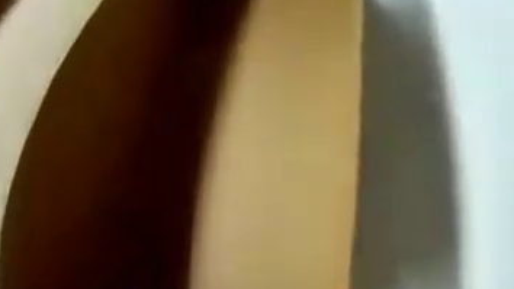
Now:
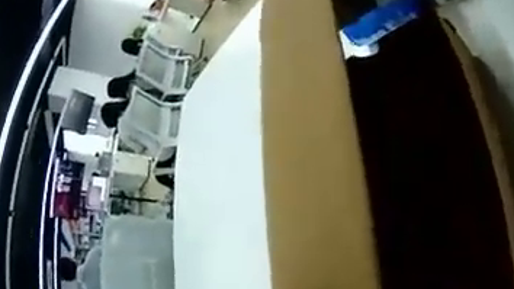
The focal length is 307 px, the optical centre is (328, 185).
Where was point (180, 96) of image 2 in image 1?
hidden
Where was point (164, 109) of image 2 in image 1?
hidden
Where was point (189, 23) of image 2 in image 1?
out of view
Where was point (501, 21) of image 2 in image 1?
out of view
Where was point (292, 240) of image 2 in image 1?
moved
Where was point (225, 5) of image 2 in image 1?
out of view
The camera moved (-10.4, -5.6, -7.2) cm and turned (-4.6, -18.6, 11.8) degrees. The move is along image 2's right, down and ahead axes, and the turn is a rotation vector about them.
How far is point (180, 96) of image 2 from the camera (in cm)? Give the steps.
In image 1: hidden, so can't triangulate
Estimated depth: about 241.7 cm
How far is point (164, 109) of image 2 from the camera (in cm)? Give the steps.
In image 1: hidden, so can't triangulate
Estimated depth: about 222.1 cm
